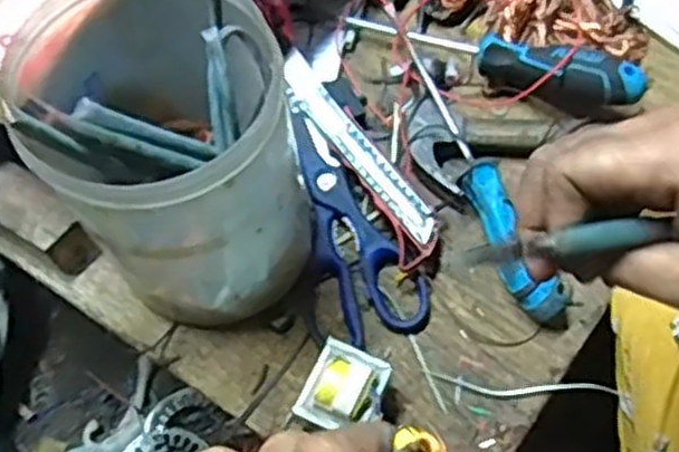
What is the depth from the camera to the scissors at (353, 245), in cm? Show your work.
Edges: (304, 114), (393, 333)
Real span across the line of sight: about 15.7 cm
Span in the image = sqrt((393 - 304)^2 + (333 - 114)^2) = 236 px
Focal length: about 890 px
Depth = focal length * real span / span in the image = 890 * 15.7 / 236 = 59.2 cm
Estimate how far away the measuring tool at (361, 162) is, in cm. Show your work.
Edges: (283, 65), (433, 243)
Real span across the line of sight: about 15.6 cm
Span in the image = sqrt((433 - 283)^2 + (243 - 65)^2) = 233 px
Depth = focal length * real span / span in the image = 890 * 15.6 / 233 = 59.6 cm
